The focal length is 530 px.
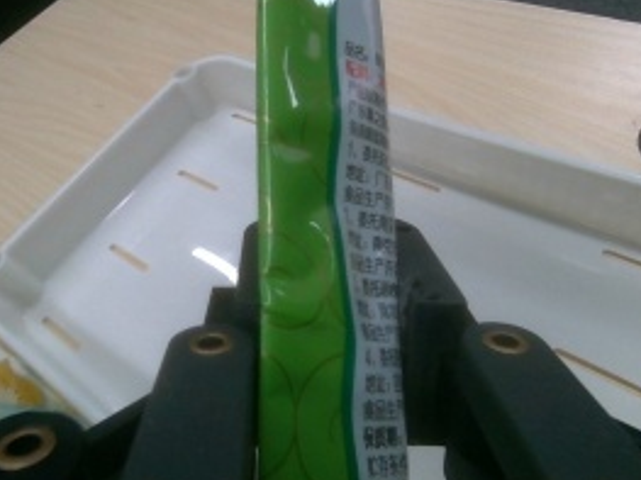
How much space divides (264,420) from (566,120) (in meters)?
0.28

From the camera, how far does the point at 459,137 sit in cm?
26.1

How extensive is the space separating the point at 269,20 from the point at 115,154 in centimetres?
26.1

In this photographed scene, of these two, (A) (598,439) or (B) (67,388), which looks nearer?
(A) (598,439)

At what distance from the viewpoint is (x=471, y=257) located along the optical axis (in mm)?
261

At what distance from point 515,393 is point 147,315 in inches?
9.61

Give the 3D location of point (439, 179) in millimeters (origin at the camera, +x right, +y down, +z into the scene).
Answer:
(63, -33, 288)

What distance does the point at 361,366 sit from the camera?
0.233 feet

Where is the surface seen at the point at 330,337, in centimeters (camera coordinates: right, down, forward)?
(0.1, 1.3, 7.0)

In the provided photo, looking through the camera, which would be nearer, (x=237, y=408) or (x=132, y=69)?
(x=237, y=408)

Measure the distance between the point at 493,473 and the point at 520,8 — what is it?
362 mm

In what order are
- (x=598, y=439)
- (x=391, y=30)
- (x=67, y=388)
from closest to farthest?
(x=598, y=439)
(x=67, y=388)
(x=391, y=30)

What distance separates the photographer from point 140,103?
1.257 ft

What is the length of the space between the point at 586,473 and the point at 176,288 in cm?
25.3

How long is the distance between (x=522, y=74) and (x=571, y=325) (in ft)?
0.53

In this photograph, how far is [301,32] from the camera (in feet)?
0.25

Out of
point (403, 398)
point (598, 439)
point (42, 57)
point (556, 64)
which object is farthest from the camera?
point (42, 57)

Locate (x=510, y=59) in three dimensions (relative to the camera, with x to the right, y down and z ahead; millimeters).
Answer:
(117, -112, 333)

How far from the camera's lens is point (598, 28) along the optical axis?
0.34 m

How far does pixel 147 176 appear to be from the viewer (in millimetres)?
332

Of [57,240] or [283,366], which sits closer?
[283,366]

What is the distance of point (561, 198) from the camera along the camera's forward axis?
0.25m

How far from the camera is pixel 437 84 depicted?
1.096 feet
